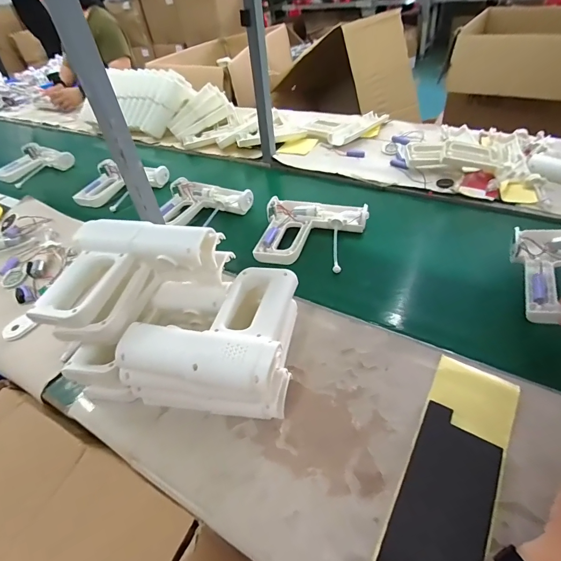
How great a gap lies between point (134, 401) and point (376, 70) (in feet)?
4.954

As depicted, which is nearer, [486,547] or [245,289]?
[486,547]

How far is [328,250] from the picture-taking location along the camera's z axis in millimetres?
704

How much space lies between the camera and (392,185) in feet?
2.757

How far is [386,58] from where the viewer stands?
54.72 inches

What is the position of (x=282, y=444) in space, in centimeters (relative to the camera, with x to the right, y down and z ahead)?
(0.2, 21.3, 45.5)

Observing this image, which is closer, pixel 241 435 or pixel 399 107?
pixel 241 435

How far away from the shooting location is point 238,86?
1.521 metres

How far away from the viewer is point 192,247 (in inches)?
18.64

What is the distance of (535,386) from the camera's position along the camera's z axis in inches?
18.36

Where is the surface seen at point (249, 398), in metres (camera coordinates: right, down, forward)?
(-0.038, 0.141, 0.421)

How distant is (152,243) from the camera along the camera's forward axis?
1.585 feet

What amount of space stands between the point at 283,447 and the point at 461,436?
0.220 m

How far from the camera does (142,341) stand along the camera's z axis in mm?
444

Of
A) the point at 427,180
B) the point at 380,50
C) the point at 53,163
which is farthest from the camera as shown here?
the point at 380,50

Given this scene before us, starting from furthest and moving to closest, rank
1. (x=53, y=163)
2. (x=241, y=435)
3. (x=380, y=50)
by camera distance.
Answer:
(x=380, y=50) > (x=53, y=163) > (x=241, y=435)

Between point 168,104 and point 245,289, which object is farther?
point 168,104

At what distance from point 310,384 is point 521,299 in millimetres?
358

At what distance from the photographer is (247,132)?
1.043 metres

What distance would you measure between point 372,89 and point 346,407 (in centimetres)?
142.3

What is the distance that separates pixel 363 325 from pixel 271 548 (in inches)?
12.32

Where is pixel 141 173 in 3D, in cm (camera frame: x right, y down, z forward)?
(-24.3, -18.8, 61.6)

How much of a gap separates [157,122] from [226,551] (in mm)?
1212
